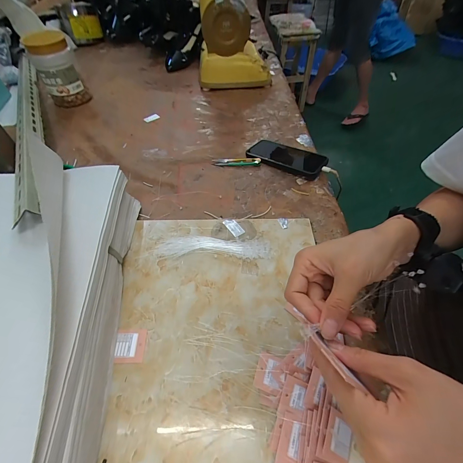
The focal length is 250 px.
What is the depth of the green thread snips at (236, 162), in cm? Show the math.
Edges: (212, 163), (260, 162)
Actual size ≈ 10.4 cm
Size in pixels = √((260 - 212)² + (163 - 162)²) = 48 px
Depth = focal length × actual size / size in pixels = 250 × 10.4 / 48 = 54.2 cm
